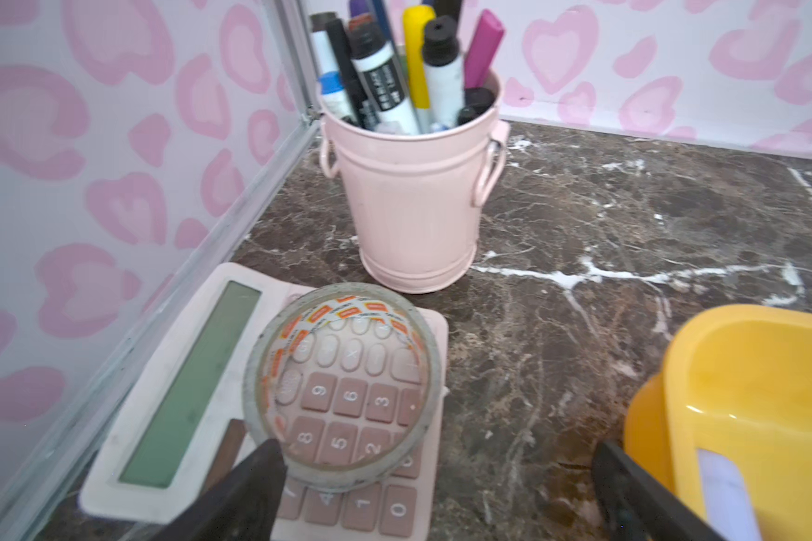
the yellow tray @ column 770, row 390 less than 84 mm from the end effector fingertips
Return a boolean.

false

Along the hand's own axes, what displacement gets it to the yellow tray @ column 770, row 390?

right by 175 mm / down by 35 mm / forward by 58 mm

